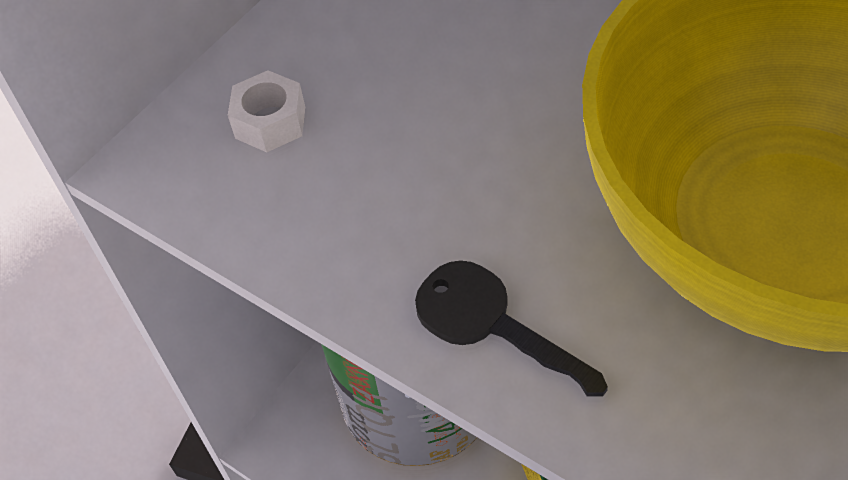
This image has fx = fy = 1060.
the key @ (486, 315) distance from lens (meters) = 0.257
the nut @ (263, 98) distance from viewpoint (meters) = 0.304
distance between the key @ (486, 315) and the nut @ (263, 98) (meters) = 0.097
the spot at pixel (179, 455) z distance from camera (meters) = 0.644
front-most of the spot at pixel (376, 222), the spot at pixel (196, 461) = spot at pixel (376, 222)
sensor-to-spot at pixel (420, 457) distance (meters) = 0.430
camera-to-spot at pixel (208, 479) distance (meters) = 0.638
